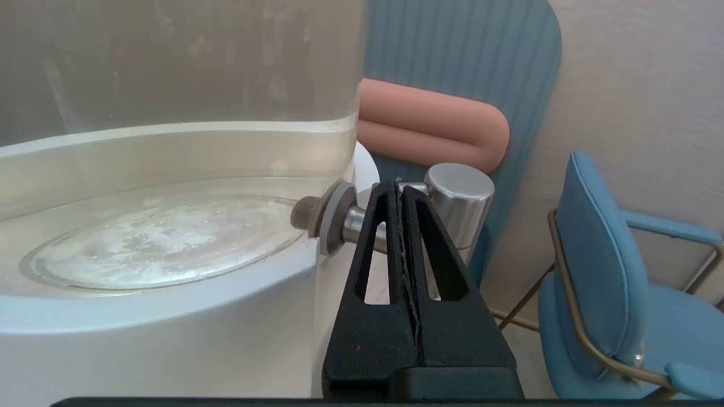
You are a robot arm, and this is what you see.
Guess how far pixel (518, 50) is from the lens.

Maybe 94.1 centimeters.

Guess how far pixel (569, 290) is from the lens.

Maybe 77.2 centimeters.

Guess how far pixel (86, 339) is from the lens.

Maybe 11.1 centimeters.

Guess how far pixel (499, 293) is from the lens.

Maybe 136.8 centimeters.

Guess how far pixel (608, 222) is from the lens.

Maybe 61.8 centimeters.

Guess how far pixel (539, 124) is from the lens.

Maybe 102.2 centimeters.

